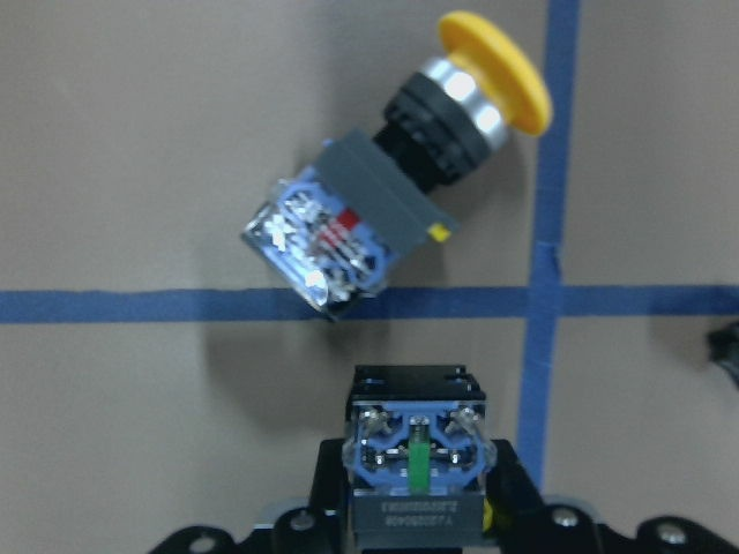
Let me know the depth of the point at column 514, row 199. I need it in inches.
6.9 inches
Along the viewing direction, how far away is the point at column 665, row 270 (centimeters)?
18.2 centimeters
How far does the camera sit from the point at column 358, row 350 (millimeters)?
180 millimeters
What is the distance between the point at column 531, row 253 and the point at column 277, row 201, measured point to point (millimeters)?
87 millimeters
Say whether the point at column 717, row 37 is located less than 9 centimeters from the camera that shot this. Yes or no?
no
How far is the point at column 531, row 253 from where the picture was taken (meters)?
0.178 meters
